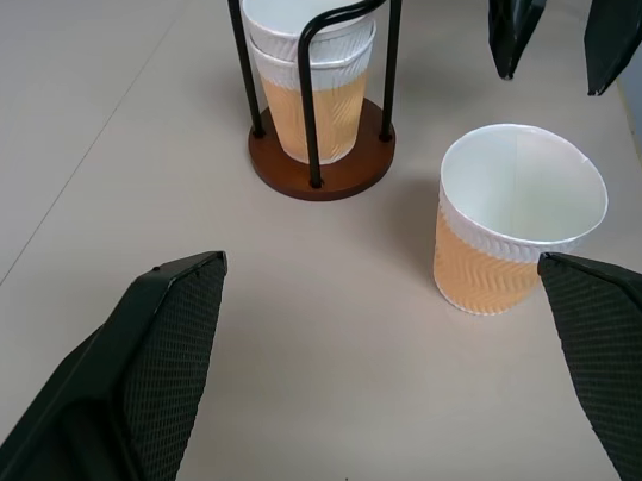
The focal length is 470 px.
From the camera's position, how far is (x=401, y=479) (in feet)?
0.711

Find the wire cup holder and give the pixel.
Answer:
(313, 160)

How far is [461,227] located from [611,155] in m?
0.190

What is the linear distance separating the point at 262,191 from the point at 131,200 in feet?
0.286

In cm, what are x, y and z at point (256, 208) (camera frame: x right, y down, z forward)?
(-4.2, -2.1, 30.6)

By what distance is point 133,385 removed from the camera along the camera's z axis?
0.063 meters

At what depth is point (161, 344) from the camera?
7.1 centimetres

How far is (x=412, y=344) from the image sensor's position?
0.251 m

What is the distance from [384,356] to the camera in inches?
9.76

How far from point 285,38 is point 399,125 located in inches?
5.45

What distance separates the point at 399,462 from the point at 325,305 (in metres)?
0.089

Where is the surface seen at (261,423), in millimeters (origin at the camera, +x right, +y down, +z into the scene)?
(-29, 90, 232)

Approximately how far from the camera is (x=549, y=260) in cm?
10.0

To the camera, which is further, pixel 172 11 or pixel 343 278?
pixel 172 11

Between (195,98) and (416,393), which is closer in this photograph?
(416,393)

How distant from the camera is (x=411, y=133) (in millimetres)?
337

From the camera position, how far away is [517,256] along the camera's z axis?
19.3cm

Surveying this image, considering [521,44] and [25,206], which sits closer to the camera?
[521,44]
